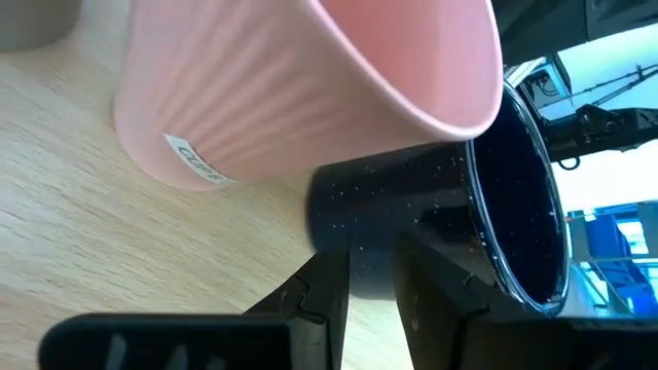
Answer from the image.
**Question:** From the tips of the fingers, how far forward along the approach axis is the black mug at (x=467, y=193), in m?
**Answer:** 0.006 m.

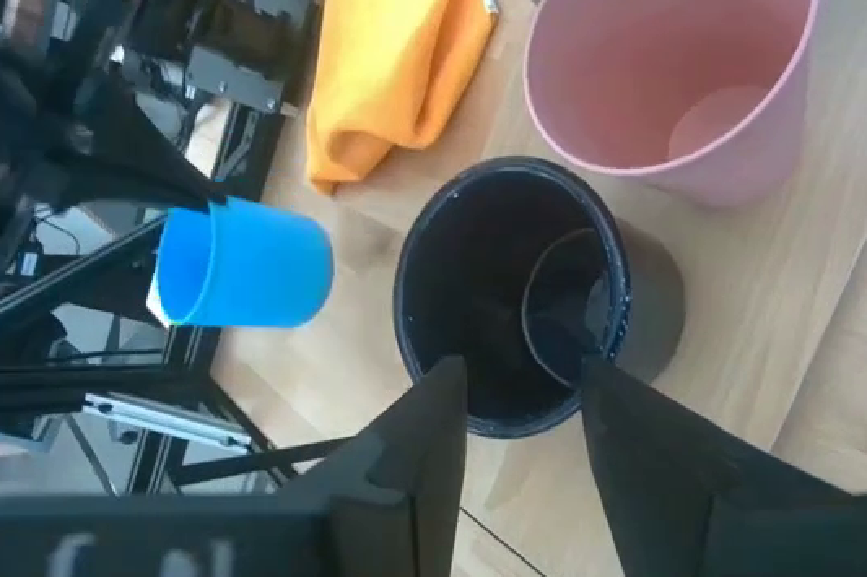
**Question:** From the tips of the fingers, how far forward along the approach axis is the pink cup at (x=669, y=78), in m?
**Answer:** 0.146 m.

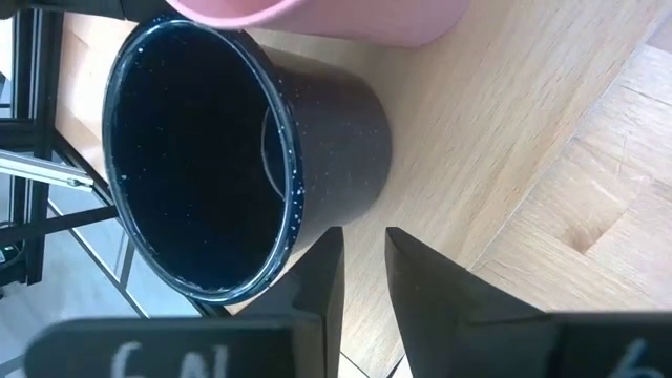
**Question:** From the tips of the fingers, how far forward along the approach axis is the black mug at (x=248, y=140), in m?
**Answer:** 0.091 m.

